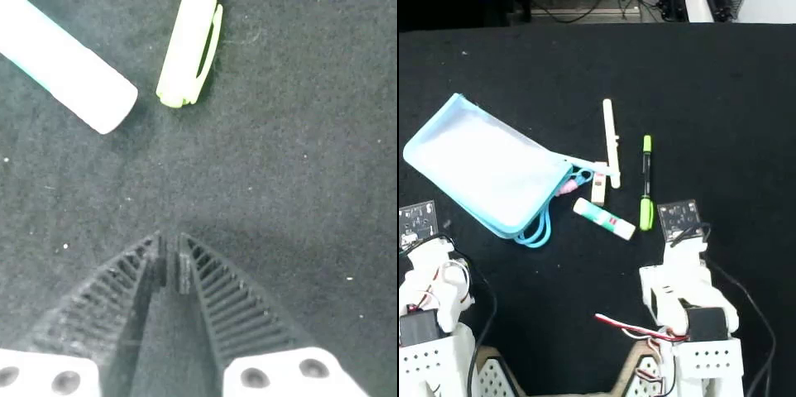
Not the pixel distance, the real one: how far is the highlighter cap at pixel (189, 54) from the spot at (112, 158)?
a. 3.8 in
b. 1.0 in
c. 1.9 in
c.
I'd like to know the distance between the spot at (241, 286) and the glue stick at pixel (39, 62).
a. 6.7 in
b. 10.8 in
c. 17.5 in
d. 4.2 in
d.
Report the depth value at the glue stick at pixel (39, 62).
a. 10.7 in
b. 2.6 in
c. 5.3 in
c.
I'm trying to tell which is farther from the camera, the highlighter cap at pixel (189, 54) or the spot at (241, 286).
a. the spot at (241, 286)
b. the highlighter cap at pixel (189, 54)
b.
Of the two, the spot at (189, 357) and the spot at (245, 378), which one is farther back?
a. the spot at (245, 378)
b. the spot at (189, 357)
b.
